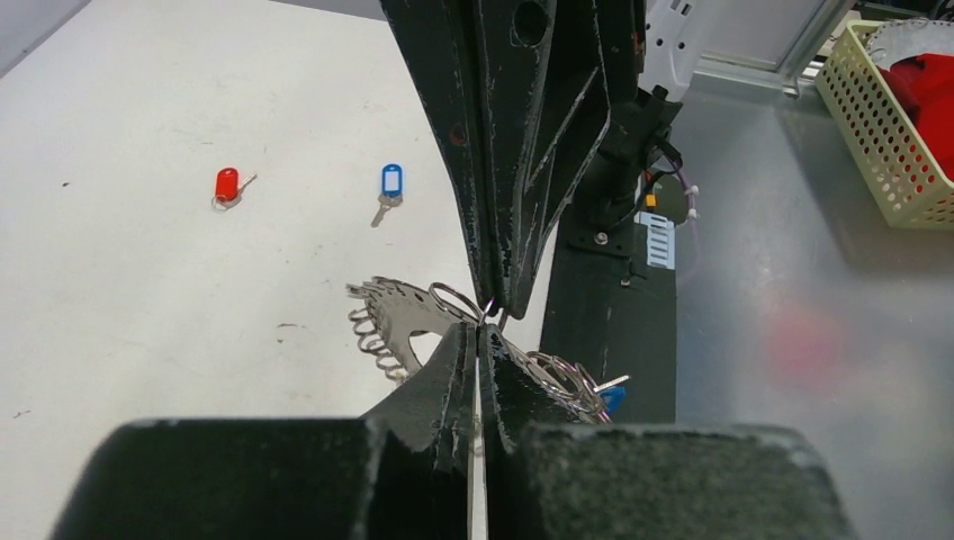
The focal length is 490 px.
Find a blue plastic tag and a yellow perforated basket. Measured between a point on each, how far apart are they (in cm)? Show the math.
Blue plastic tag: at (392, 174), depth: about 54.3 cm
Yellow perforated basket: at (909, 185), depth: about 53.2 cm
Difference across the image: about 57.2 cm
Depth difference = 54.3 - 53.2 = 1.1 cm
Straight-line distance = sqrt(difference across the image^2 + depth difference^2) = sqrt(57.2^2 + 1.1^2) = 57.2 cm
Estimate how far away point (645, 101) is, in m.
0.427
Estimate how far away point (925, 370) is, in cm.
47.2
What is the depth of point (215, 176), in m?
0.528
